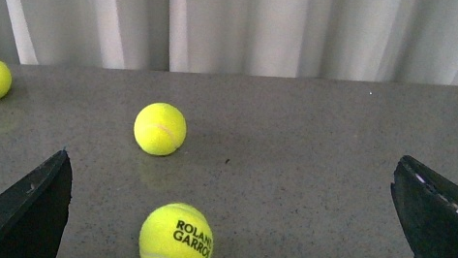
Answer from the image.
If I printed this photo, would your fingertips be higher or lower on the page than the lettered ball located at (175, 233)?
higher
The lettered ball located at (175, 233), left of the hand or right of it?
left
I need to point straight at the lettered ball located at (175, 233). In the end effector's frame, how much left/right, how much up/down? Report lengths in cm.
left 2.4, down 21.4
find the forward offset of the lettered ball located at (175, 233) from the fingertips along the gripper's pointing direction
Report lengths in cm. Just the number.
14.5
